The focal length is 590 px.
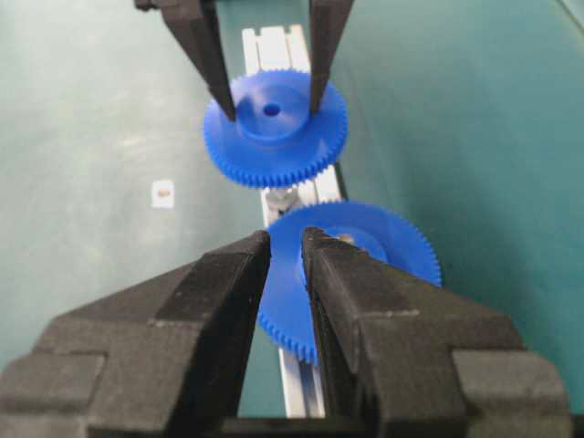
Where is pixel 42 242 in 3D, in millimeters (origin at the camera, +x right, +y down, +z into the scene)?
(-190, 11, 458)

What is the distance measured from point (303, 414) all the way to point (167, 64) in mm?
397

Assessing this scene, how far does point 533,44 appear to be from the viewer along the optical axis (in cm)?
59.9

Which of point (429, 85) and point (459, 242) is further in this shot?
point (429, 85)

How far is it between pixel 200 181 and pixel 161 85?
140 mm

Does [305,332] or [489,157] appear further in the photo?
[489,157]

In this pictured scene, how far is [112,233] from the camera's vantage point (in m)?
0.460

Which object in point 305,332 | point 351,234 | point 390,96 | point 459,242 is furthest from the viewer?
point 390,96

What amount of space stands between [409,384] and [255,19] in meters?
0.628

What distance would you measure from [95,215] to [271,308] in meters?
0.196

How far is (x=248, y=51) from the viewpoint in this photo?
0.575 metres

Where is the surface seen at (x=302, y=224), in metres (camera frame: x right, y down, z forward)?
(0.009, -0.002, 0.389)

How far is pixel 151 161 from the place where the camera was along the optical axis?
1.676ft

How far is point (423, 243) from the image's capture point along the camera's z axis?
0.373 metres

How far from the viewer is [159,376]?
0.069 meters

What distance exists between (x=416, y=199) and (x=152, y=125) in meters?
0.246

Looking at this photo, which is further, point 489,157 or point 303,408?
point 489,157

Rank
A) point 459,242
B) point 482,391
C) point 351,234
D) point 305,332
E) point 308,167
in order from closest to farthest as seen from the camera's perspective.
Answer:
point 482,391 → point 308,167 → point 305,332 → point 351,234 → point 459,242

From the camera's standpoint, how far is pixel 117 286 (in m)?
0.428

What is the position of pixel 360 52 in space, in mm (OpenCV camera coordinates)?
(73, -177, 600)

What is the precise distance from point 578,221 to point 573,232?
0.043ft

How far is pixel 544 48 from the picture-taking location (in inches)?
23.32

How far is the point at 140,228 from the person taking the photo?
462mm
